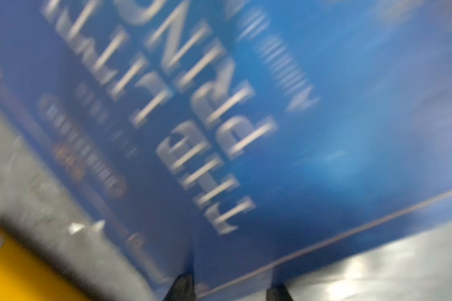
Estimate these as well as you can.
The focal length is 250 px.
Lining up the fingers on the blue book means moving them 1 centimetre to the right and 7 centimetres up.
